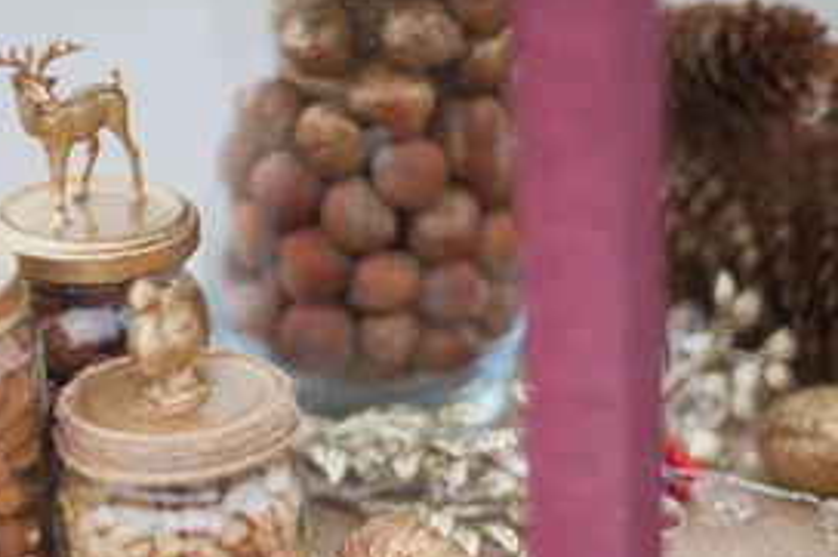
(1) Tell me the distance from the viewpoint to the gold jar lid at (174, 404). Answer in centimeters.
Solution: about 79.8 centimeters
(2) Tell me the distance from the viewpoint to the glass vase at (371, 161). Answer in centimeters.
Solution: about 90.3 centimeters
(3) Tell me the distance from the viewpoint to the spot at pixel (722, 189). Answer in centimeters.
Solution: about 96.3 centimeters
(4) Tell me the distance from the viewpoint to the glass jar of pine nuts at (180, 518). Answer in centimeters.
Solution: about 79.5 centimeters
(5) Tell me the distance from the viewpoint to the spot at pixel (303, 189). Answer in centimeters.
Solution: about 91.0 centimeters
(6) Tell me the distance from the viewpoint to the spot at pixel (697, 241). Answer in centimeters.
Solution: about 97.7 centimeters
